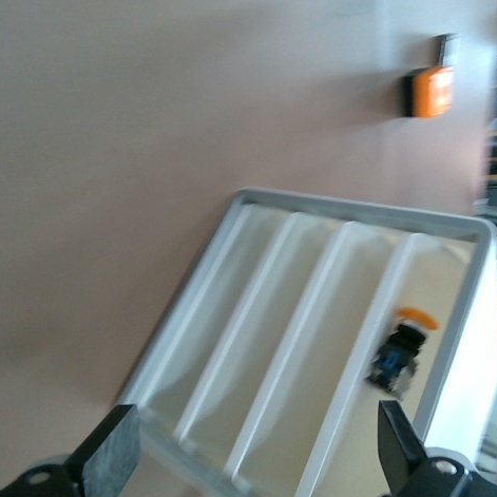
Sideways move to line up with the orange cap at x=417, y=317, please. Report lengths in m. My estimate is 0.128 meters to the right.
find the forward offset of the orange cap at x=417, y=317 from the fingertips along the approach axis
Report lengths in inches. 8.0 inches along the approach axis.
